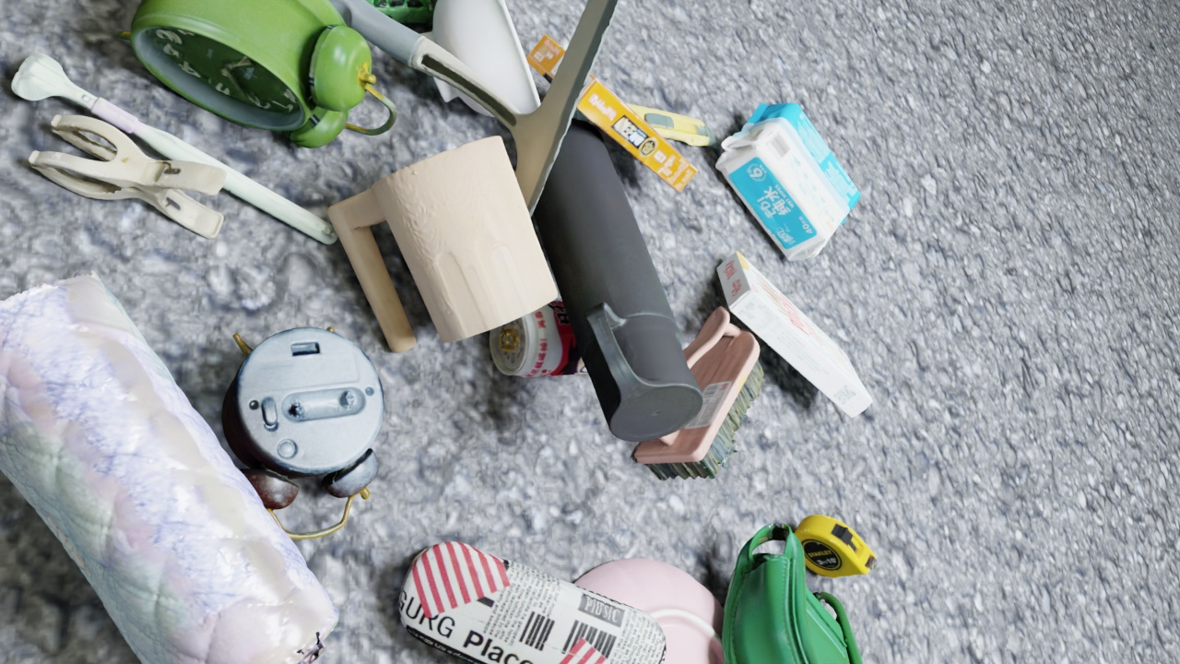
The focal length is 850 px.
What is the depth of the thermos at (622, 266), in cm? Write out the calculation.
Opposite edges: (563, 139), (677, 431)
True span parallel to the image plane: about 20.7 cm
Span in pixels = sqrt((677 - 563)^2 + (431 - 139)^2) = 313 px
Depth = focal length * true span / span in pixels = 850 * 20.7 / 313 = 56.2 cm
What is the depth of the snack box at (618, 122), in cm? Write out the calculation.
Opposite edges: (537, 42), (696, 169)
True span parallel to the image plane: about 15.6 cm
Span in pixels = sqrt((696 - 537)^2 + (169 - 42)^2) = 203 px
Depth = focal length * true span / span in pixels = 850 * 15.6 / 203 = 65.3 cm
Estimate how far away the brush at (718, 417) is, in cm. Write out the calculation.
Opposite edges: (738, 326), (660, 479)
True span parallel to the image plane: about 13.3 cm
Span in pixels = sqrt((738 - 660)^2 + (479 - 326)^2) = 172 px
Depth = focal length * true span / span in pixels = 850 * 13.3 / 172 = 65.7 cm
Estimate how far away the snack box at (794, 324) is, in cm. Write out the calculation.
Opposite edges: (718, 266), (868, 407)
True span parallel to the image plane: about 17.9 cm
Span in pixels = sqrt((868 - 718)^2 + (407 - 266)^2) = 206 px
Depth = focal length * true span / span in pixels = 850 * 17.9 / 206 = 73.9 cm
